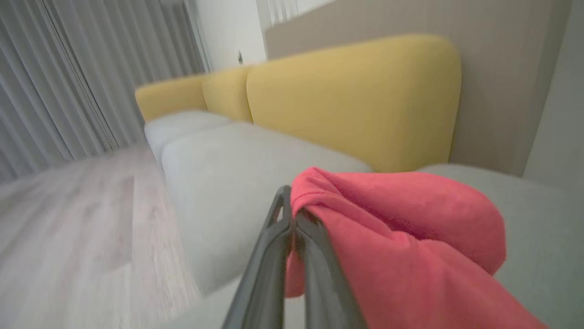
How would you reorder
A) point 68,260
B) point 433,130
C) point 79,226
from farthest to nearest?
point 79,226
point 68,260
point 433,130

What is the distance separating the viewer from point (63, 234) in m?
1.22

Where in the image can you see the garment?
(401, 228)

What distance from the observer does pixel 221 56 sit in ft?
7.99

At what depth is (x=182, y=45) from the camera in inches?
115.46

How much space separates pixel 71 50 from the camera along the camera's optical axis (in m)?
2.35

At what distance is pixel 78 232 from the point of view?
3.987ft

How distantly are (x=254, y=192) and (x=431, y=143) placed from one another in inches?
22.47

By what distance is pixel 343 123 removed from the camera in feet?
2.62

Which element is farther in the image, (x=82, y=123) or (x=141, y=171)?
(x=82, y=123)

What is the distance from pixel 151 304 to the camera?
2.466 ft

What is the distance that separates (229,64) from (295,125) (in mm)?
1667

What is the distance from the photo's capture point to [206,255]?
1.574ft

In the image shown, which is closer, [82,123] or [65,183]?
[65,183]

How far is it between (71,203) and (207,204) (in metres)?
1.69

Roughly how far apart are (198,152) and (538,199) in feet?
3.43

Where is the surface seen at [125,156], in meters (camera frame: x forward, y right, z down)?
(2.444, -1.856, -0.200)

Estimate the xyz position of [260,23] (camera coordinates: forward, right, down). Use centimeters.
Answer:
(156.0, -22.3, -106.6)
